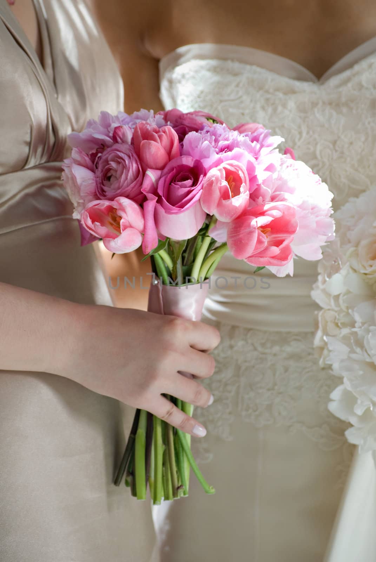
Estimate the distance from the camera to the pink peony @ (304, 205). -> ~0.627 meters
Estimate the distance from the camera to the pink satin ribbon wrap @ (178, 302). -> ~0.707 meters
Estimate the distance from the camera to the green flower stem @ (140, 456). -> ~0.718 meters
